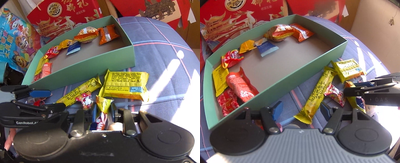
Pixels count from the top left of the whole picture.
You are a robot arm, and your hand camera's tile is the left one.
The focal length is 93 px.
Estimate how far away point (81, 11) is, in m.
0.281
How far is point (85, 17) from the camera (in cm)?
30.5
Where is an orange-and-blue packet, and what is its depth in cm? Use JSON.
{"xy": [103, 110], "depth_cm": 12.9}
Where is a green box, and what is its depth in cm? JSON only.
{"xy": [87, 65], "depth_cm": 18.7}
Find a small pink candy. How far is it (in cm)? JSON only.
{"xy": [86, 101], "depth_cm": 17.7}
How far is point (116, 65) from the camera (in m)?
0.196
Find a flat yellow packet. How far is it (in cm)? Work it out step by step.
Location: (125, 85)
Edge pixels: (123, 98), (126, 71)
Size in the image = √((126 − 123)² + (98 − 71)²) = 27 px
True size ≈ 5.1 cm
Distance = focal length × true size / size in the image = 93 × 5.1 / 27 = 17.6 cm
